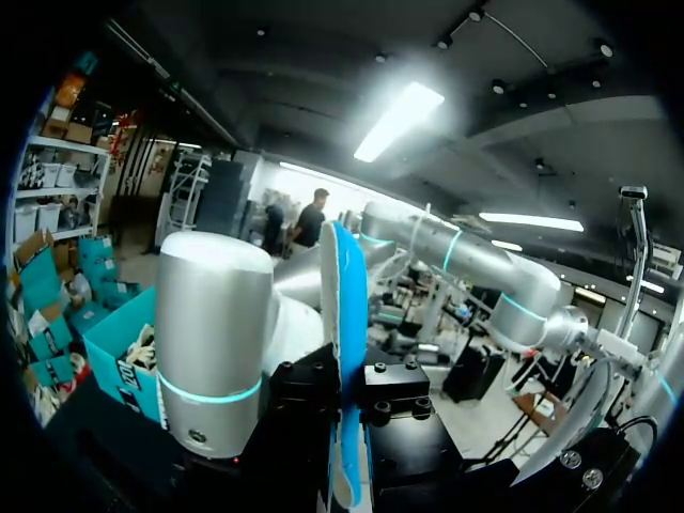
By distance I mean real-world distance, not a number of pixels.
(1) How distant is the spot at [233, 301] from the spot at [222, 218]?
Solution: ~178 cm
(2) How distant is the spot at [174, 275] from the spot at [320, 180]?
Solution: ~495 cm
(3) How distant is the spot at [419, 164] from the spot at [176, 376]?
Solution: ~400 cm
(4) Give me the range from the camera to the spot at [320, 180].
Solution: ~469 cm
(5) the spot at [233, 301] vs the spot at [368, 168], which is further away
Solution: the spot at [368, 168]
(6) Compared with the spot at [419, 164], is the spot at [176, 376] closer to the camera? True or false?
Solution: true
